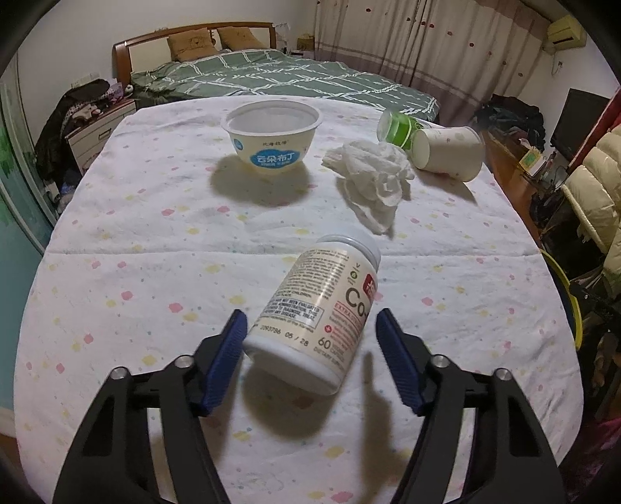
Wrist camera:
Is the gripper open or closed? Open
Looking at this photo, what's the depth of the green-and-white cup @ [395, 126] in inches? about 10.7 in
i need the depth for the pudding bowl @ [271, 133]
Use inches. about 6.6 in
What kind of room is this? A bedroom
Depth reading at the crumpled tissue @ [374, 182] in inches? about 7.5 in
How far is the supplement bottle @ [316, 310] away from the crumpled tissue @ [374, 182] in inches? about 5.5 in
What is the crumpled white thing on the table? It looks like a crumpled tissue or paper napkin.
